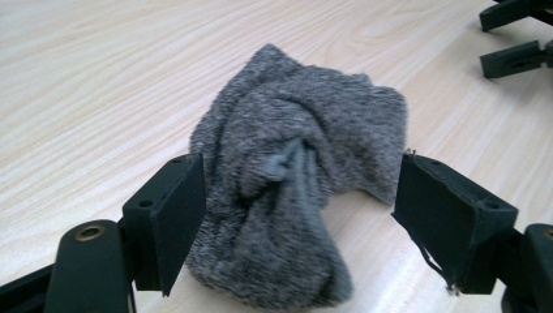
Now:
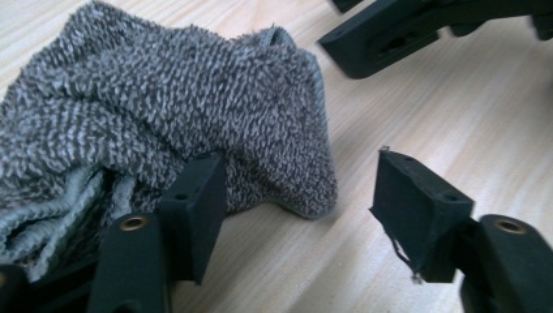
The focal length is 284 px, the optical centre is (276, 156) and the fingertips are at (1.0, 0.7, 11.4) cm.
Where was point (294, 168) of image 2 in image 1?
[392, 165]
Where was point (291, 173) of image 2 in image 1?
[390, 167]
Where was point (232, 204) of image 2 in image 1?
[341, 185]
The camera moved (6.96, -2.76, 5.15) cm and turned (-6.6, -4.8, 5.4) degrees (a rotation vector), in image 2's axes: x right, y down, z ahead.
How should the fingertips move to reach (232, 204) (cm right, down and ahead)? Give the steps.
In image 1: (341, 185)
Lens distortion: small
Without the rotation = (341, 185) rotated by (6.6, 4.8, -5.4) degrees = (367, 145)
Disparity in x = 367 − 232 = 135 px
Pixels from centre = 367 − 276 = 91 px
Depth = (focal length × move right − pixels from centre × move ahead) / disparity = (284 × 6.96 − 91 × 5.15) / 135 = (1976.64 − 468.65) / 135 = 1507.99 / 135 = 11.2 cm
Right of the camera = (x − centre x) × depth / focal length = (232 − 276) × 11.2 / 284 = -1.7 cm
Down from the camera = (y − centre y) × depth / focal length = (204 − 156) × 11.2 / 284 = 1.9 cm
Offset = (right, down, depth) − fingertips = (-1.7, 1.9, 11.2) − (1.0, 0.7, 11.4) = (-2.7, 1.2, -0.2) cm
Between the fingers? maybe
